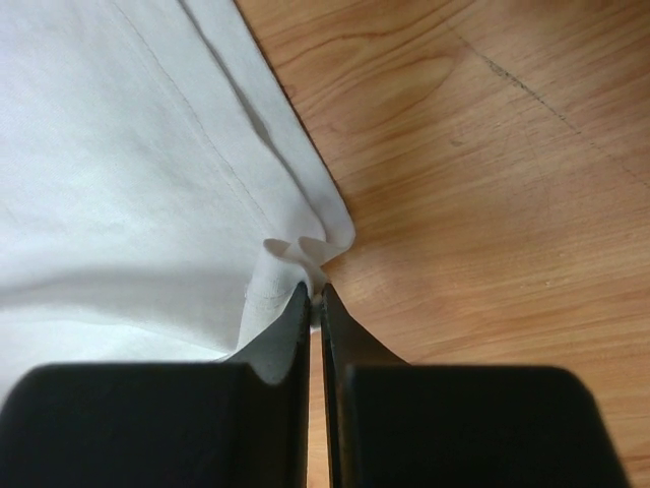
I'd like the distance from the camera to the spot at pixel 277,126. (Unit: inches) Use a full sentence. Measured from the camera, the spot at pixel 277,126 is 5.5in away.
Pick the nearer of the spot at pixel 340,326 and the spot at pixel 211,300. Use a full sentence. Looking at the spot at pixel 340,326 and the spot at pixel 211,300, what sits nearer the lens is the spot at pixel 340,326.
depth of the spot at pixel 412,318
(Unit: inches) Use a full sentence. The spot at pixel 412,318 has a depth from the camera of 6.7in.
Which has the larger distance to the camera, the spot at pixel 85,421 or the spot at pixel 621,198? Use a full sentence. Of the spot at pixel 85,421 and the spot at pixel 621,198, the camera is farther from the spot at pixel 621,198.
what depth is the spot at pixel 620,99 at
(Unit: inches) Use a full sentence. The estimated depth of the spot at pixel 620,99 from the camera is 4.5in.
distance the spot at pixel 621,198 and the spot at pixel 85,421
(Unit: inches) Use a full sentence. distance from the spot at pixel 621,198 to the spot at pixel 85,421 is roughly 6.1in
